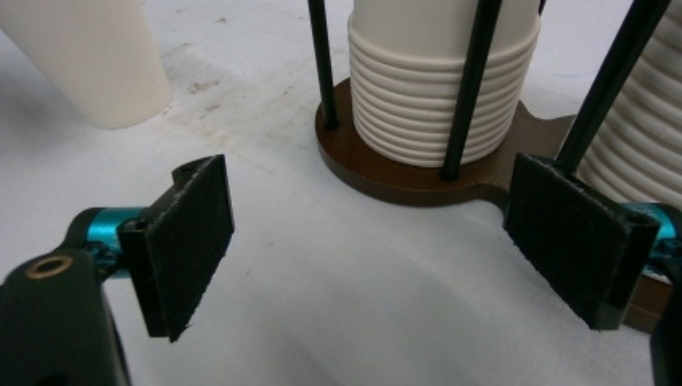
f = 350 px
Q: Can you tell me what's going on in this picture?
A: A gripper's two black-padded jaws are open above a whitish surface, facing a brown rack with black rods that holds stacks of pale cups, with another pale cup standing off to the left.
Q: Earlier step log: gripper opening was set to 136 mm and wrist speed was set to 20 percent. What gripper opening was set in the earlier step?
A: 136 mm
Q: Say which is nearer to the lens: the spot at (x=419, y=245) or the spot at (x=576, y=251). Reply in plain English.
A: I'd say the spot at (x=576, y=251).
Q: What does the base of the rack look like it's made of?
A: Brown wood, it seems
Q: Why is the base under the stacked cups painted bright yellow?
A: The base isn't yellow; it's dark brown.
